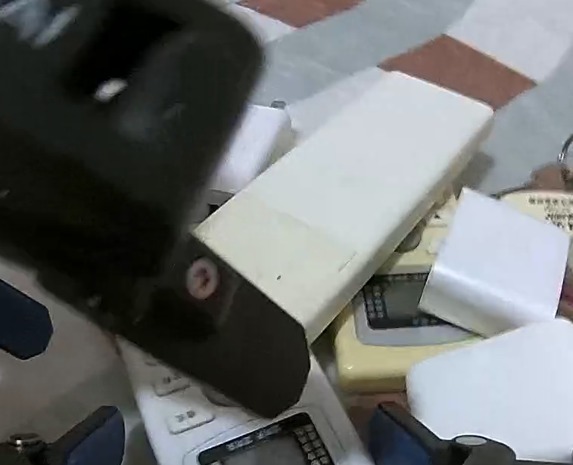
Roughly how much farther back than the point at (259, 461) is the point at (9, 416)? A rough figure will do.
0.02 meters.
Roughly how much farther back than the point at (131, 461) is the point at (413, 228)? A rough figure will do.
0.04 meters.
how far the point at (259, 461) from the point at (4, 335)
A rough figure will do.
0.09 meters.
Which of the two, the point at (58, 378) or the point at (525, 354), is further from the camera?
The point at (58, 378).
